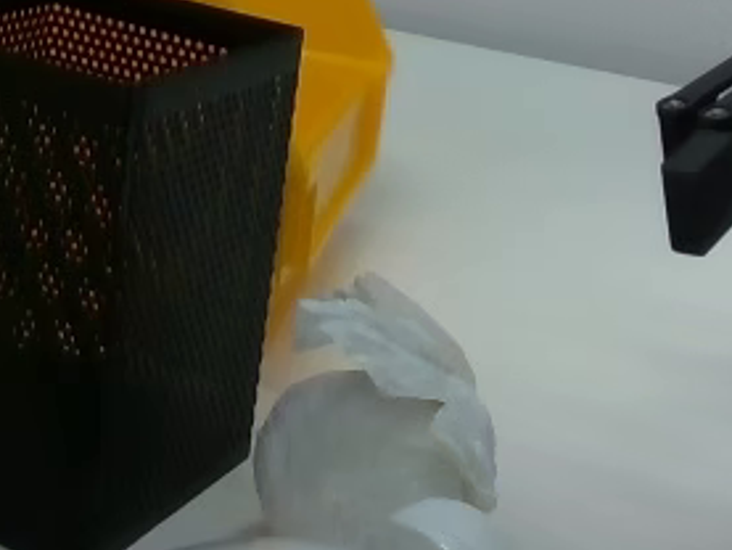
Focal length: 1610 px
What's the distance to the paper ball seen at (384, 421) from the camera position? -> 33.8 cm
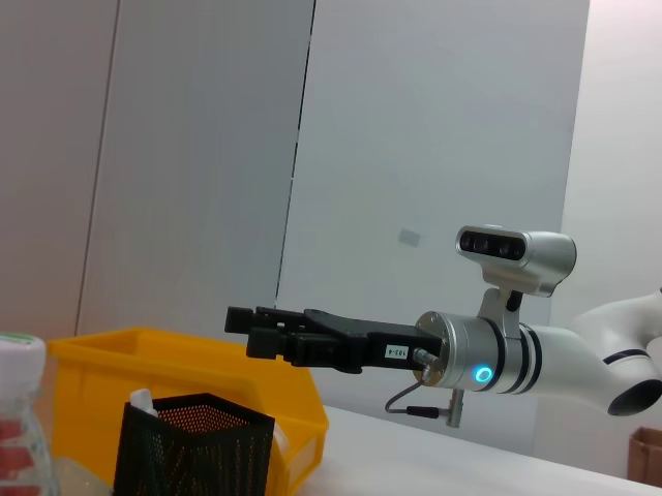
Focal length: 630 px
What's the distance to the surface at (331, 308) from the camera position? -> 95.8 cm
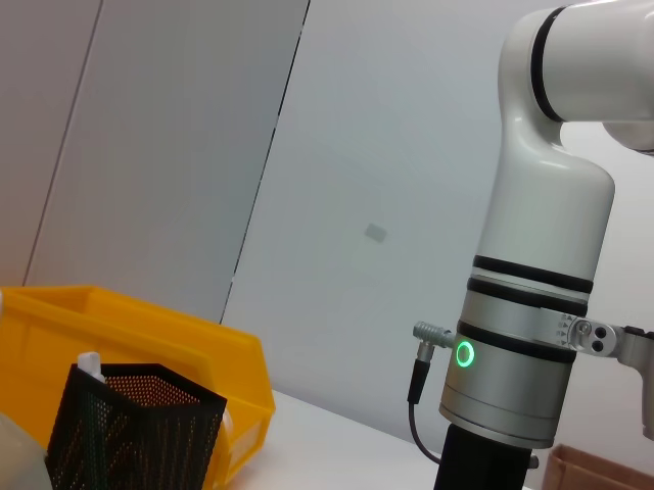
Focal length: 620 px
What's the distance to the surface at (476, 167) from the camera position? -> 87.5 cm
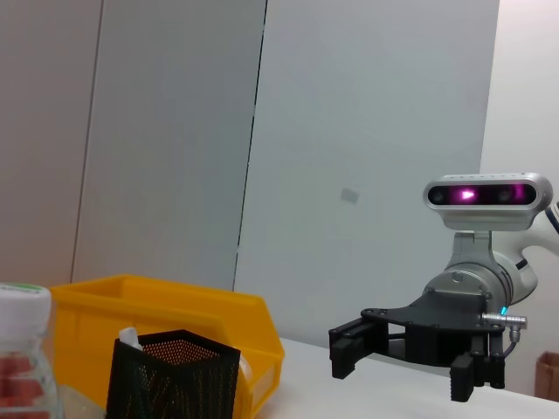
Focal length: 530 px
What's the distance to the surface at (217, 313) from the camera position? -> 62.3 cm
